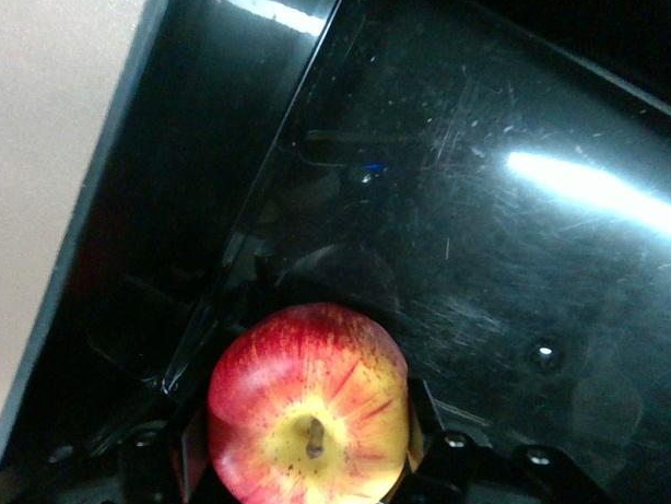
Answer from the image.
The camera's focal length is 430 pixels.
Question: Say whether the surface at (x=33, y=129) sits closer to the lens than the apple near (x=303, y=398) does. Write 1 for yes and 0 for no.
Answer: 0

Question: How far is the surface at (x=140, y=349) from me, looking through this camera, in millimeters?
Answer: 162 mm

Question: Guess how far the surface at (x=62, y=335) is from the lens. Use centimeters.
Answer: 10.2 cm

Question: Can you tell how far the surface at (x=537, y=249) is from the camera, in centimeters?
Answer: 17.8 cm

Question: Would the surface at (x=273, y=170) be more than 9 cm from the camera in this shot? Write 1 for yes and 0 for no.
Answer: 1

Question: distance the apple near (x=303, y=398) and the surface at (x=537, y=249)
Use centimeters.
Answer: 11.5 cm

